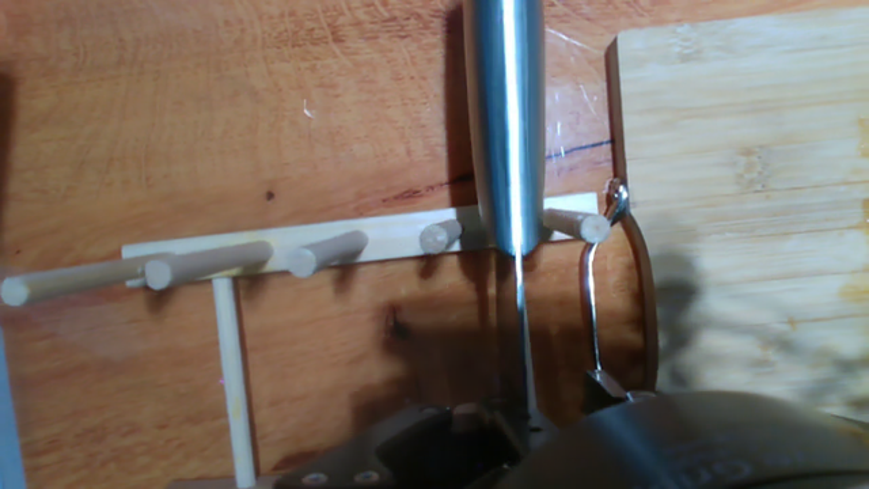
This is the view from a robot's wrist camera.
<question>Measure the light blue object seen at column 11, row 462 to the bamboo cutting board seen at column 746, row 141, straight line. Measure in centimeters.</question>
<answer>37.5 cm.</answer>
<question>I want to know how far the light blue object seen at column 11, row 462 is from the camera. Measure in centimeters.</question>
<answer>30.1 cm.</answer>
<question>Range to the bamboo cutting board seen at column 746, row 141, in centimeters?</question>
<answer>26.3 cm.</answer>
